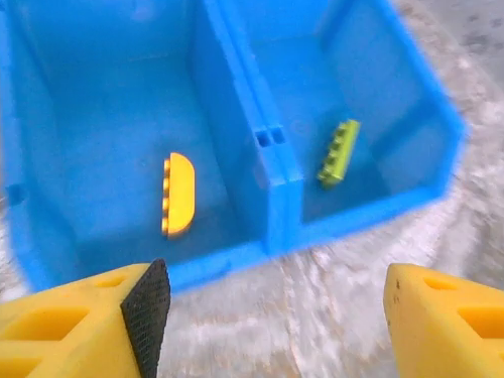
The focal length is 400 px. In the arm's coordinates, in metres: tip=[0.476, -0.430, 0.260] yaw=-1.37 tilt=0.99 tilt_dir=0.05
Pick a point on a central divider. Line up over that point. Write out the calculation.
Central divider: pixel (243, 86)
Going straight down, the gripper lands at: (201, 339)
Offset right in the picture ≈ 0.007 m
Offset up in the picture ≈ 0.149 m
Picture right, in the arm's axes = (cos(yaw), sin(yaw)) = (cos(-1.37), sin(-1.37)) = (0.199, -0.980)
Picture up, in the arm's axes = (-sin(yaw), cos(yaw)) = (0.980, 0.199)
Move = offset right * picture right + offset up * picture up = 0.007 * (0.199, -0.980) + 0.149 * (0.980, 0.199) = (0.147, 0.023) m
New position = tip + move = (0.476, -0.430) + (0.147, 0.023) = (0.623, -0.407) m
Distance to move = sqrt(0.147^2 + 0.023^2) = 0.149 m
Already lined up (within 0.02 m)? 0.149 >= 0.02, so no
